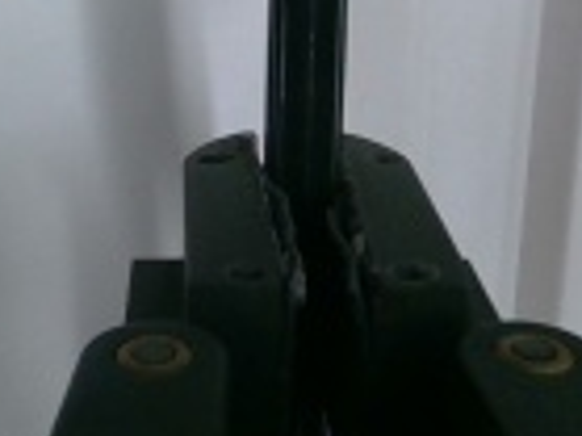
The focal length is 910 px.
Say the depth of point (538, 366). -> That's 7.3cm.
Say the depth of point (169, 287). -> That's 9.4cm.
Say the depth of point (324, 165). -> That's 9.6cm.
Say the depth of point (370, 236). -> That's 8.5cm.
